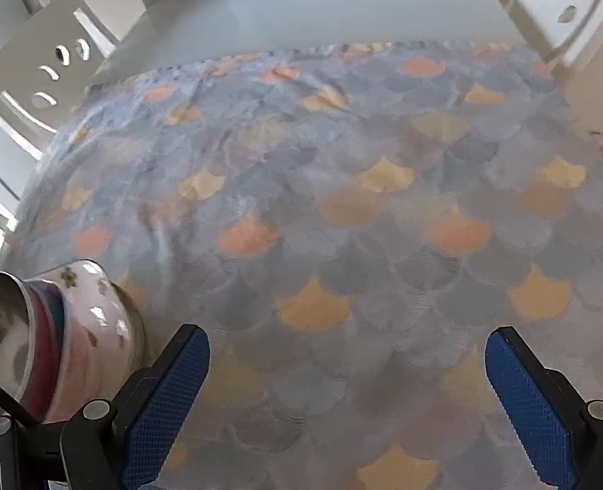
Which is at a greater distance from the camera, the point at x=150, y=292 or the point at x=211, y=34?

The point at x=211, y=34.

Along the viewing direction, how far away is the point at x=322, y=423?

25.8 centimeters.

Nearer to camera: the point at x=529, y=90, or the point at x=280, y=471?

The point at x=280, y=471.

